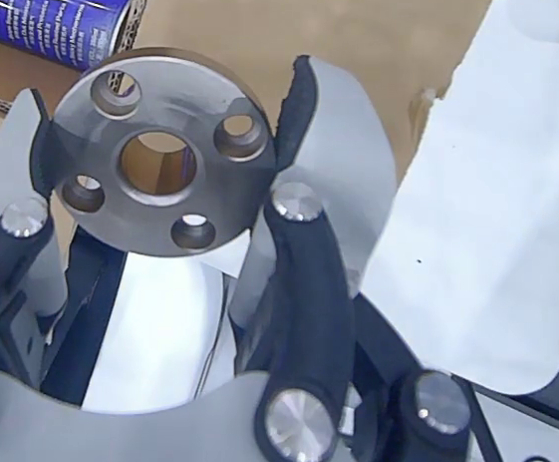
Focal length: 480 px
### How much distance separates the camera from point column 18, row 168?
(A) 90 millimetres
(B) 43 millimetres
(A)

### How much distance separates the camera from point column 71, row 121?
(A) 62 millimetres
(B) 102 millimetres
(B)

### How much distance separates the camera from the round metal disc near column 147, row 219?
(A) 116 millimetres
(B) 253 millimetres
(A)

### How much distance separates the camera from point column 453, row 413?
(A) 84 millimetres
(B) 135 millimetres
(A)

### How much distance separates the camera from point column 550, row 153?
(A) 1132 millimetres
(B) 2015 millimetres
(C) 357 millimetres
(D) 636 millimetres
(C)

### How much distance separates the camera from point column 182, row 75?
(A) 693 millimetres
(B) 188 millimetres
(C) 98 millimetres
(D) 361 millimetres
(C)

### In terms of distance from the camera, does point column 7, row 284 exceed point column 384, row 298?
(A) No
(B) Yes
(A)

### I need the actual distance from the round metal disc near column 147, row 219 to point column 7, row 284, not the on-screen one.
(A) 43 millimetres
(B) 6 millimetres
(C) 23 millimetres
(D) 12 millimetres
(A)

